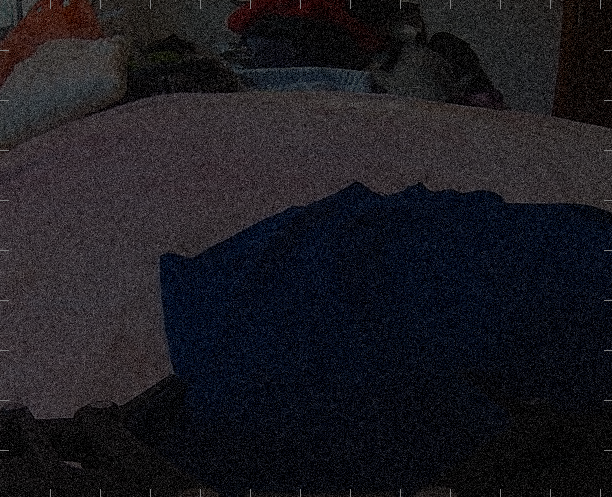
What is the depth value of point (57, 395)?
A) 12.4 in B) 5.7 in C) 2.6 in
B
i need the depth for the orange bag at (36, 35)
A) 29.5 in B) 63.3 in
A
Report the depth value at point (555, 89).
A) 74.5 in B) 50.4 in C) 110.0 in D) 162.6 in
A
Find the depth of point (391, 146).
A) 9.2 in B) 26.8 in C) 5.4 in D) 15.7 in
D
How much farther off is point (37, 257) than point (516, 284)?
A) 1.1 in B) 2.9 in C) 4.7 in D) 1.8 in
B
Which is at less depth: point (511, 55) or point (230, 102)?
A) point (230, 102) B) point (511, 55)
A
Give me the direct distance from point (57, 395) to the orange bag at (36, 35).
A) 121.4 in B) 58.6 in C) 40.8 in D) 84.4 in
C
